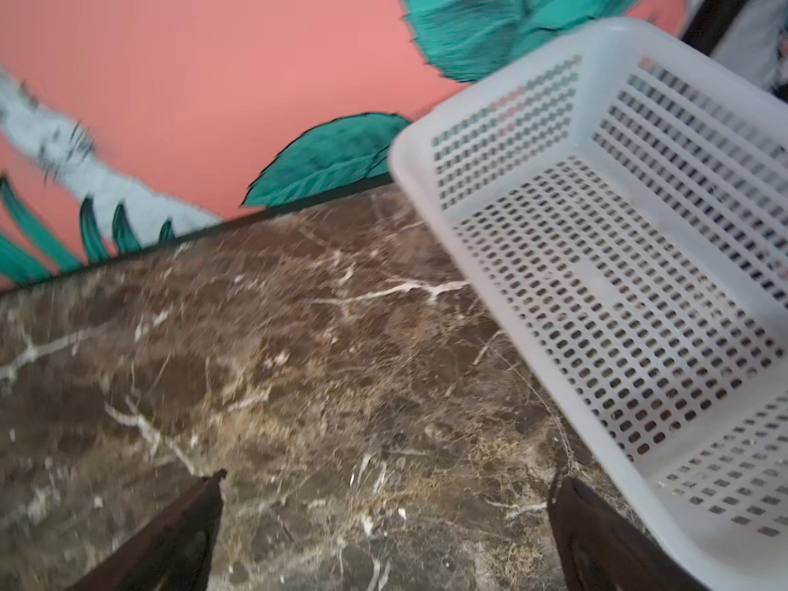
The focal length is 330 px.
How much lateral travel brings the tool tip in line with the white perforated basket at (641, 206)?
265 millimeters right
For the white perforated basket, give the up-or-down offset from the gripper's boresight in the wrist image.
19 millimeters up
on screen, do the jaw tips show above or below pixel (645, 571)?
above
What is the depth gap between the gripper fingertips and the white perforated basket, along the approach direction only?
291 millimeters
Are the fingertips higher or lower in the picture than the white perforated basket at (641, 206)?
lower
